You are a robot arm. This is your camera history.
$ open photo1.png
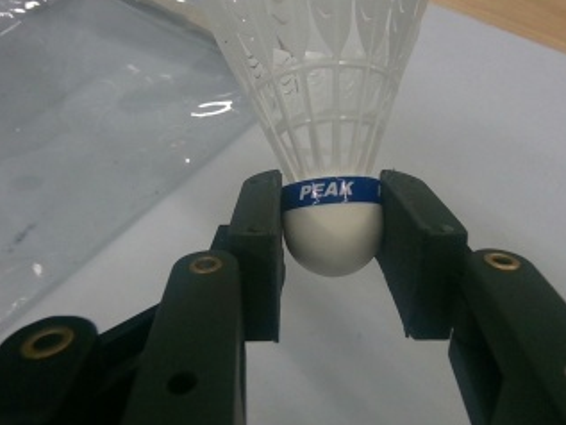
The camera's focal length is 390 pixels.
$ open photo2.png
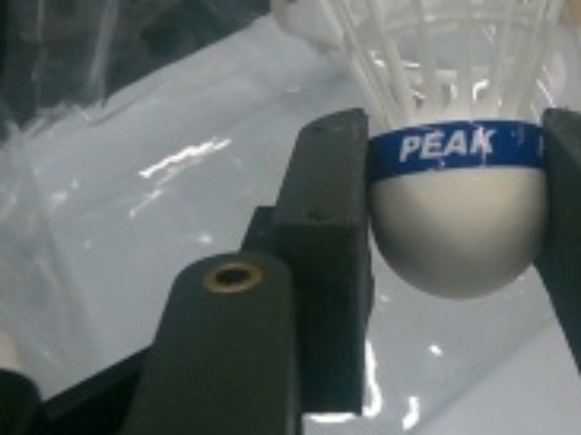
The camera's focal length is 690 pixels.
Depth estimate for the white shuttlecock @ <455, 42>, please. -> about 3.8 inches
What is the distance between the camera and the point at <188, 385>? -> about 2.4 inches
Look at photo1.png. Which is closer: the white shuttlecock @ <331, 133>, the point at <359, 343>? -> the white shuttlecock @ <331, 133>
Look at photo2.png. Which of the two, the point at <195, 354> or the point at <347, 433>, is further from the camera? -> the point at <347, 433>
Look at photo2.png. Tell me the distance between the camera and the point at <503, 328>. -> about 11.0 inches
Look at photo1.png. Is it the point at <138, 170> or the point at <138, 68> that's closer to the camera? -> the point at <138, 170>
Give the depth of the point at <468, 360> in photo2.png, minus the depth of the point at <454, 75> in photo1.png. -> 2.4 inches
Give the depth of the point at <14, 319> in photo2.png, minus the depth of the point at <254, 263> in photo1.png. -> 10.4 inches
